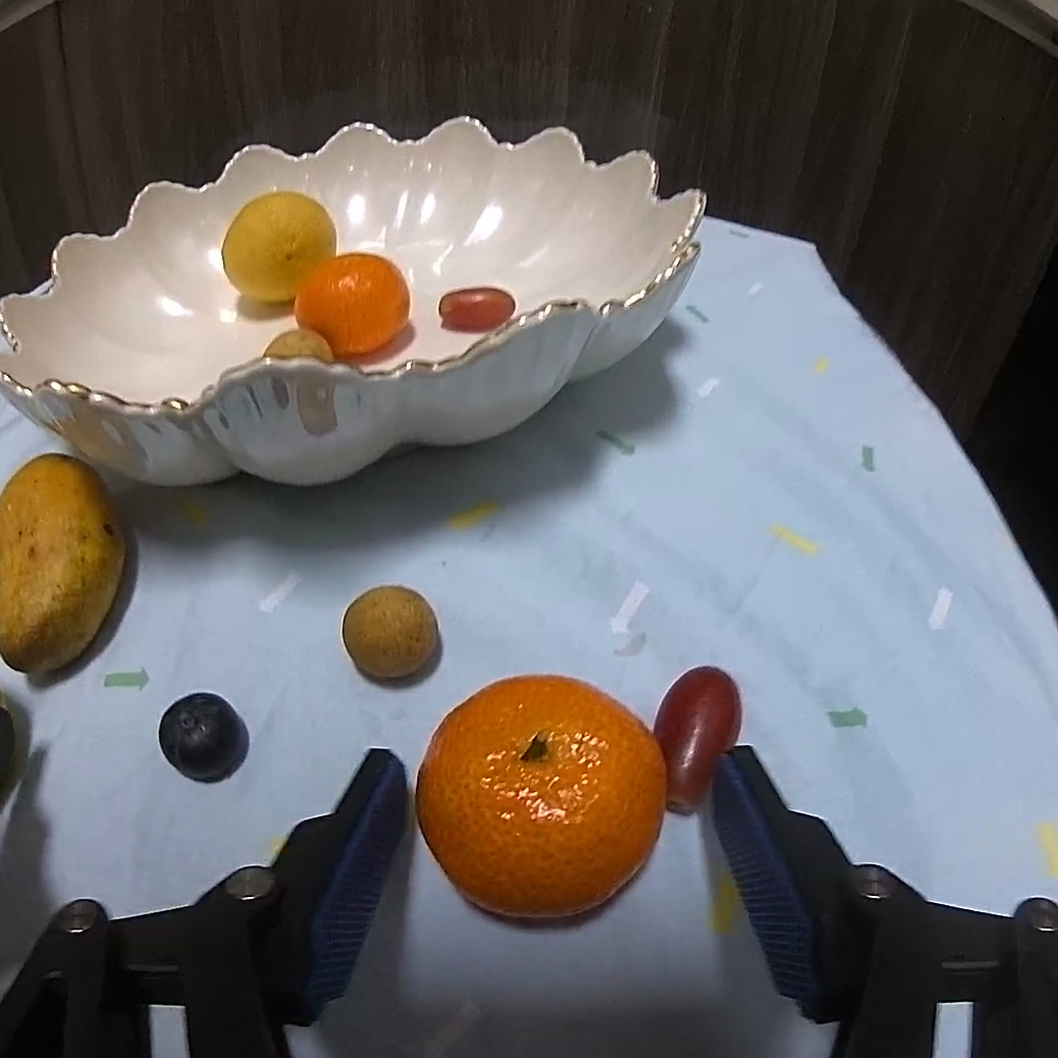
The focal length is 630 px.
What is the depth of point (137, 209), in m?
0.219
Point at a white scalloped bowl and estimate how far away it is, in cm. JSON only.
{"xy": [139, 359], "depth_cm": 21.7}
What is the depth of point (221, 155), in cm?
39.8
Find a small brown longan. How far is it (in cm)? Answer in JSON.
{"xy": [387, 630], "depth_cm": 13.8}
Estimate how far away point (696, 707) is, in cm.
13.0
